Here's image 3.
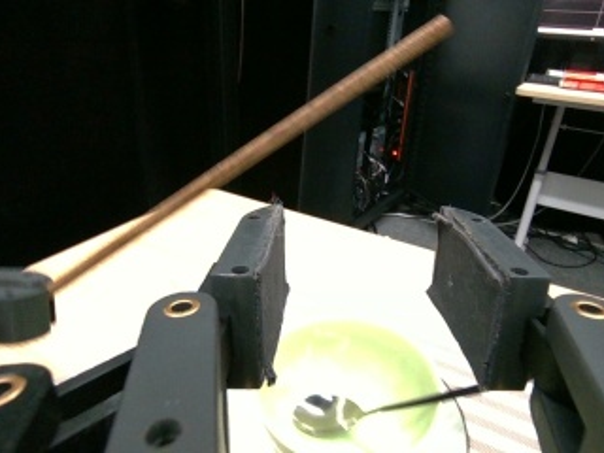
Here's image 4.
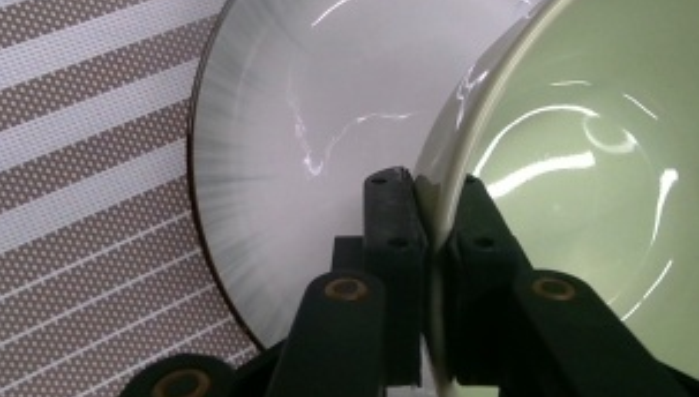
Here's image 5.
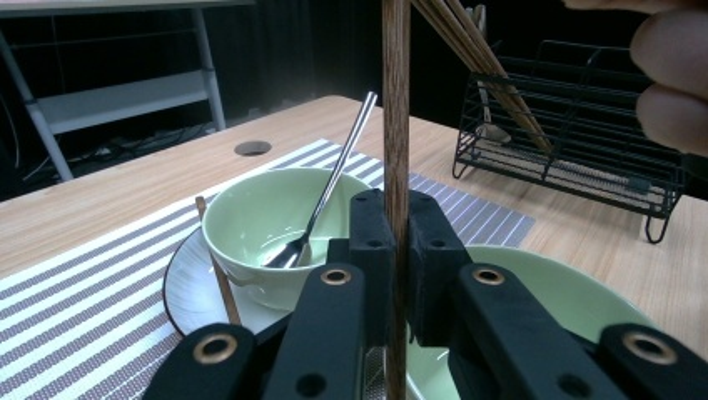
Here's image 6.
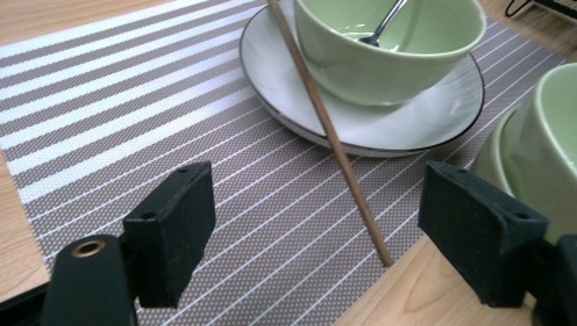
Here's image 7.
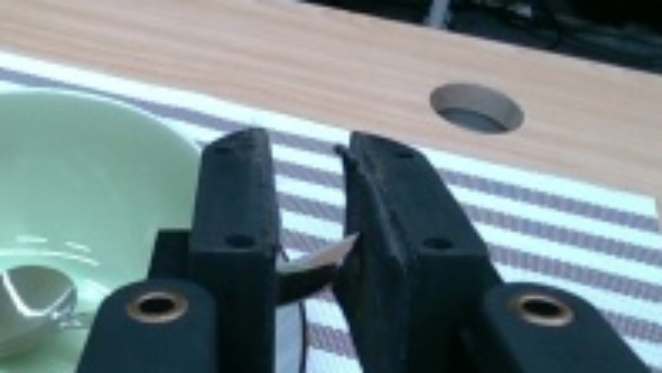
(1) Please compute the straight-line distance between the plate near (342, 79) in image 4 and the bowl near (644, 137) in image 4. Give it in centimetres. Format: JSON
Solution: {"value_cm": 10.6}
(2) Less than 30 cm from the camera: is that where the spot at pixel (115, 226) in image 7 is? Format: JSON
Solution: {"value": true}
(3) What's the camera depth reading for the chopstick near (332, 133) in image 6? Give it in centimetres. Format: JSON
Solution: {"value_cm": 16.5}
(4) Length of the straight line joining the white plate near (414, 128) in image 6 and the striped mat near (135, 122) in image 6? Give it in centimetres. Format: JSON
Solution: {"value_cm": 19.7}
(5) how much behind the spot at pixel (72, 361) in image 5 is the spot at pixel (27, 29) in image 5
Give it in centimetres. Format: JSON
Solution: {"value_cm": 119.0}
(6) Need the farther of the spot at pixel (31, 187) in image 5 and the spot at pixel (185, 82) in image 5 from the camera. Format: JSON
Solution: {"value": "spot at pixel (185, 82) in image 5"}
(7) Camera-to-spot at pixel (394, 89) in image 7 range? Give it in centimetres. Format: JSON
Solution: {"value_cm": 40.6}
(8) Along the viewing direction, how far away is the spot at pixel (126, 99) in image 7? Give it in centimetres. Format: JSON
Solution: {"value_cm": 36.1}
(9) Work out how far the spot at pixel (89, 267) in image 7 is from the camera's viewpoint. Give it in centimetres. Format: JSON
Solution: {"value_cm": 23.4}
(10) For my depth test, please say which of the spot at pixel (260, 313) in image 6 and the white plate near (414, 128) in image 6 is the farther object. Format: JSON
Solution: {"value": "white plate near (414, 128) in image 6"}
